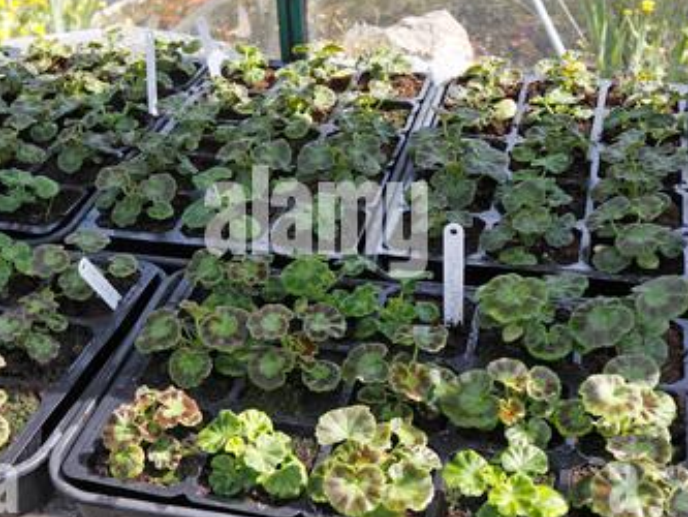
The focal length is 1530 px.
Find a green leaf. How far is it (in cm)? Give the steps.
Position in the image: (346, 427)
Edge pixels: (317, 433), (377, 422)
Size in the image = √((377 − 317)² + (433 − 422)²) = 61 px
True size ≈ 3.6 cm
Depth = focal length × true size ÷ size in the image = 1530 × 3.6 ÷ 61 = 90.3 cm
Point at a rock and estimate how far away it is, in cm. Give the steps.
Position in the image: (420, 42)
Edge pixels: (348, 34), (474, 50)
Size in the image = √((474 − 348)² + (50 − 34)²) = 127 px
True size ≈ 17.9 cm
Depth = focal length × true size ÷ size in the image = 1530 × 17.9 ÷ 127 = 215.6 cm
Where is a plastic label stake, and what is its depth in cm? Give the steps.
Position in the image: (453, 274)
Edge pixels: (453, 224), (453, 325)
Size in the image = 325 − 224 = 101 px
True size ≈ 6.5 cm
Depth = focal length × true size ÷ size in the image = 1530 × 6.5 ÷ 101 = 98.5 cm
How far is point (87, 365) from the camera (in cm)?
100.3
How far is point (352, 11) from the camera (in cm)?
216.7
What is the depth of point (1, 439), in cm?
94.1
